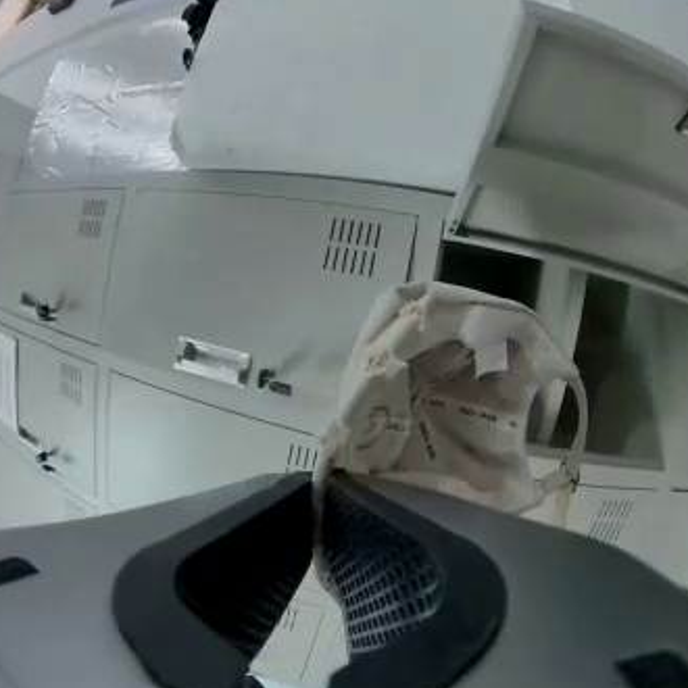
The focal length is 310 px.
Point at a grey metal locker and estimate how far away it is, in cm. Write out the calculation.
Position in the image: (269, 282)
Endpoints: (249, 386), (268, 198)
Size in pixels = sqrt((268 - 249)^2 + (386 - 198)^2) = 189 px
Physical size: about 24.3 cm
Depth = focal length * physical size / size in pixels = 310 * 24.3 / 189 = 39.9 cm
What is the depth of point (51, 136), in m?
0.592
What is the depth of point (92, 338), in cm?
45.9
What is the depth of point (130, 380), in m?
0.444
